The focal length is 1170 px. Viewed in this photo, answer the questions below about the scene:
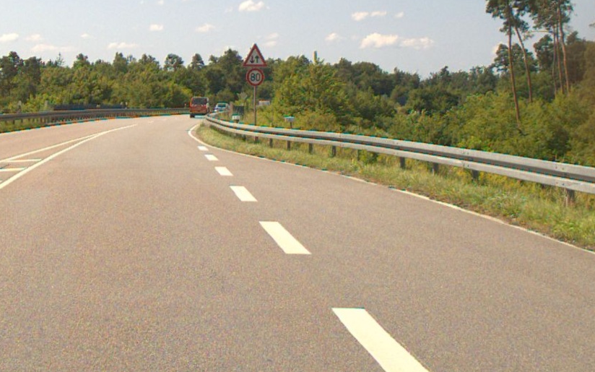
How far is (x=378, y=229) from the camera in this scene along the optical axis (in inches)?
564

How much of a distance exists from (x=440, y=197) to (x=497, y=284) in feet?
29.4

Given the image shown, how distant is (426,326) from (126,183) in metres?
13.2

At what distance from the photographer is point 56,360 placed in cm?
679

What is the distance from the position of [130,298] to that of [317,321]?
1.58 meters

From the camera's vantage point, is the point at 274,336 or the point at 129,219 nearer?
the point at 274,336

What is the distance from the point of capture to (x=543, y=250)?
12.8 meters

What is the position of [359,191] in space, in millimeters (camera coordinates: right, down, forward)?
(1031, 90, 19925)

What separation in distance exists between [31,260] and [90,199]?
6525mm

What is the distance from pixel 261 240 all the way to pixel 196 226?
1.73 metres

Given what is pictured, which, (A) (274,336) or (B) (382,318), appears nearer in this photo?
(A) (274,336)

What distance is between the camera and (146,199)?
17611mm

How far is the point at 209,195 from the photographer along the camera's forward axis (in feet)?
60.9

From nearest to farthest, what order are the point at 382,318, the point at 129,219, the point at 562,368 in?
the point at 562,368 < the point at 382,318 < the point at 129,219

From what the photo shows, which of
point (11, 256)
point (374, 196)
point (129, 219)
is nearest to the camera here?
point (11, 256)

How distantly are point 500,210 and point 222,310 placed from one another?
902 cm

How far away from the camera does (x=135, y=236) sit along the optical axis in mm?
12808

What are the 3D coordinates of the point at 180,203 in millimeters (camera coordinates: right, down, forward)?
(-1725, 245, 17102)

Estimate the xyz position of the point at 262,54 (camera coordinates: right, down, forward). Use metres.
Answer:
(-1.14, -4.08, 37.96)

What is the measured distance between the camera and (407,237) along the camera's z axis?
13524 millimetres

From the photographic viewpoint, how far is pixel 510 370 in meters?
7.04

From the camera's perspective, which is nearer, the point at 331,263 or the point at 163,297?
the point at 163,297

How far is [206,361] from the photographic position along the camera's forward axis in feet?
22.5
